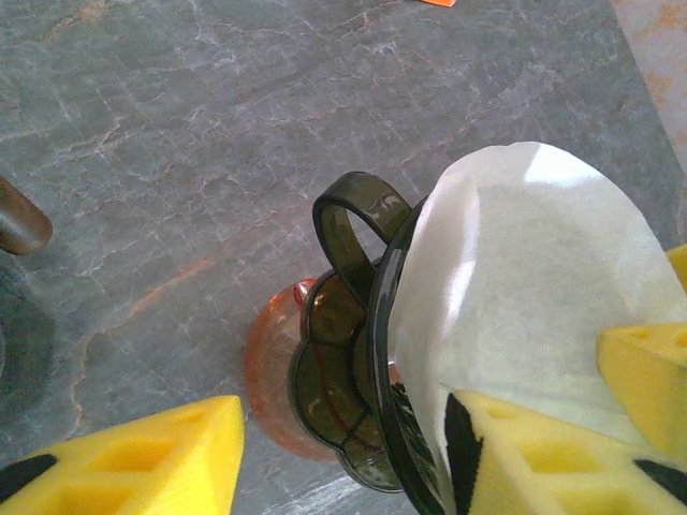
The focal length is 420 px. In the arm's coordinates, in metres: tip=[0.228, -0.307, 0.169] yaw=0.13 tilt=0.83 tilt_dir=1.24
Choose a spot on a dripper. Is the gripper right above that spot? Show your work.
Dripper: at (378, 322)
Going straight down, the gripper lands at: (343, 414)
Gap right in the image: about 0.006 m
Gap up in the image: about 0.019 m
Image right, in the arm's axes = (cos(yaw), sin(yaw)) = (cos(0.13), sin(0.13)) = (0.992, 0.130)
Image up, in the arm's axes = (-sin(yaw), cos(yaw)) = (-0.130, 0.992)
Move = gap right * image right + gap up * image up = 0.006 * (0.992, 0.130) + 0.019 * (-0.130, 0.992) = (0.003, 0.020) m
Goal = tip + move = (0.228, -0.307) + (0.003, 0.020) = (0.231, -0.287) m
Length of the move = sqrt(0.003^2 + 0.020^2) = 0.02022 m
Lined up (within 0.02 m)? 0.02022 >= 0.02, so no
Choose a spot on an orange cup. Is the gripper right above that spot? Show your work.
Orange cup: at (268, 376)
Going straight down, the gripper lands at: (343, 414)
Gap right in the image: about 0.025 m (measured parallel to the ground, though from here the point appears left of the landing spot)
Gap up in the image: about 0.009 m
Image right, in the arm's axes = (cos(yaw), sin(yaw)) = (cos(0.13), sin(0.13)) = (0.992, 0.130)
Image up, in the arm's axes = (-sin(yaw), cos(yaw)) = (-0.130, 0.992)
Move = gap right * image right + gap up * image up = 0.025 * (0.992, 0.130) + 0.009 * (-0.130, 0.992) = (0.024, 0.012) m
Goal = tip + move = (0.228, -0.307) + (0.024, 0.012) = (0.252, -0.295) m
Length of the move = sqrt(0.024^2 + 0.012^2) = 0.027 m
Lined up (within 0.02 m)? 0.027 >= 0.02, so no
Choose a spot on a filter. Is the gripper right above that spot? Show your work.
Filter: at (537, 279)
Going straight down, the gripper lands at: (343, 414)
Gap right in the image: about 0.069 m
Gap up in the image: about 0.037 m
Image right, in the arm's axes = (cos(yaw), sin(yaw)) = (cos(0.13), sin(0.13)) = (0.992, 0.130)
Image up, in the arm's axes = (-sin(yaw), cos(yaw)) = (-0.130, 0.992)
Move = gap right * image right + gap up * image up = 0.069 * (0.992, 0.130) + 0.037 * (-0.130, 0.992) = (0.064, 0.046) m
Goal = tip + move = (0.228, -0.307) + (0.064, 0.046) = (0.292, -0.261) m
Length of the move = sqrt(0.064^2 + 0.046^2) = 0.079 m
Lined up (within 0.02 m)? 0.079 >= 0.02, so no
